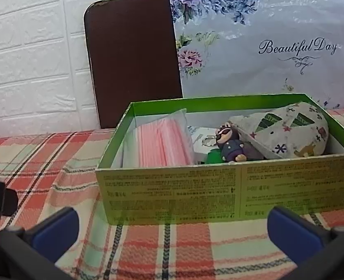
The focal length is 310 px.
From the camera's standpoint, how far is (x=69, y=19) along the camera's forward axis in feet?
1.784

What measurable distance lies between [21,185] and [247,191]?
0.312 m

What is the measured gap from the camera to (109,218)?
30.7 cm

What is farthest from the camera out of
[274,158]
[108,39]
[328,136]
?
[108,39]

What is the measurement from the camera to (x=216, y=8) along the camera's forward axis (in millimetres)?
515

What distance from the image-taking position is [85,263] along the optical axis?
10.03 inches

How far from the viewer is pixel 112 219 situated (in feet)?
1.010

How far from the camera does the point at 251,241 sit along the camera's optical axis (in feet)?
0.878

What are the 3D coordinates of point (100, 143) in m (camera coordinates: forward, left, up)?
(0.525, 0.125, -0.006)

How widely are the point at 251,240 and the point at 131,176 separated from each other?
12.7cm

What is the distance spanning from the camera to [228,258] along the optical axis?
0.251 meters

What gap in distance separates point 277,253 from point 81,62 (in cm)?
49.6

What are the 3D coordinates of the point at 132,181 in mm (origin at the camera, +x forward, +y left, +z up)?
(284, 37, -39)

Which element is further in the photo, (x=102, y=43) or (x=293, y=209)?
(x=102, y=43)

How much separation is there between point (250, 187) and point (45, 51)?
491 millimetres

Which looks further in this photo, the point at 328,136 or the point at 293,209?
the point at 328,136

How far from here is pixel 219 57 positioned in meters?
0.547

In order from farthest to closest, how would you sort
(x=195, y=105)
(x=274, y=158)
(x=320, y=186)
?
(x=195, y=105)
(x=274, y=158)
(x=320, y=186)

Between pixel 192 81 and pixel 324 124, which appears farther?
pixel 192 81

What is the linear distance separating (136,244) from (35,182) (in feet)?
0.716

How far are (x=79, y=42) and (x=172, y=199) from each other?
41.0 centimetres

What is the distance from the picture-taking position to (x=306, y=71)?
21.76 inches

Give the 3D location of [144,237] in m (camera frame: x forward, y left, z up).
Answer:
(0.284, 0.026, -0.093)
